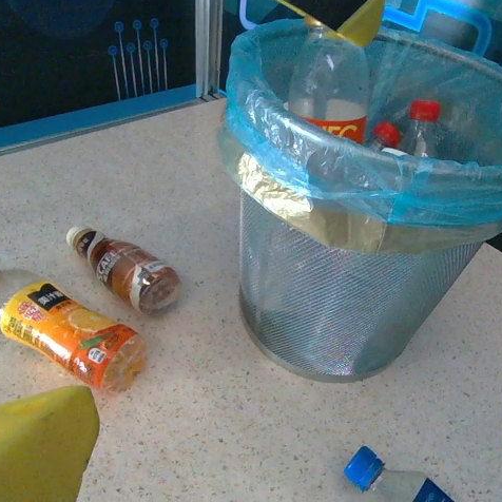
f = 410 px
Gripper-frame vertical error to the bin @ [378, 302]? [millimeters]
Down: 107 mm
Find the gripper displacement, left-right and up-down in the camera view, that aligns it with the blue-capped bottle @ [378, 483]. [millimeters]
Right: 66 mm / down: 247 mm
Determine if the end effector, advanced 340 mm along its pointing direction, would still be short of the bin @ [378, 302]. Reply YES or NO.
NO
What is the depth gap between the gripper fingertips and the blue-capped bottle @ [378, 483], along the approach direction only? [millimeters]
151 mm
